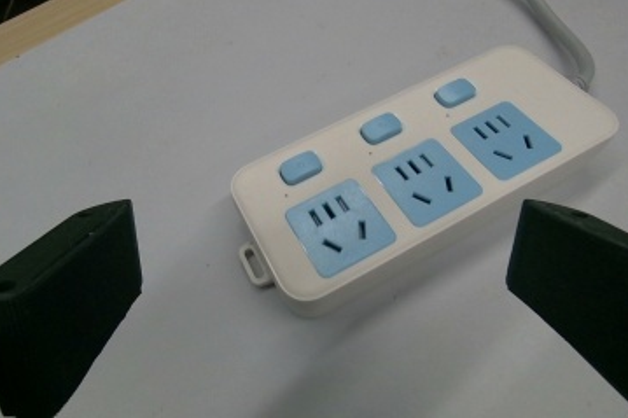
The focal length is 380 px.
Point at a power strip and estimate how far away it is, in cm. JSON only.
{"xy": [378, 188], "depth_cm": 16.0}
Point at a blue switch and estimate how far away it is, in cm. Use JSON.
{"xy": [457, 91], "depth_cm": 18.0}
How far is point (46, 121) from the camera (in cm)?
24.1
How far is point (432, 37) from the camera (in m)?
0.246
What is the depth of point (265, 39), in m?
0.261
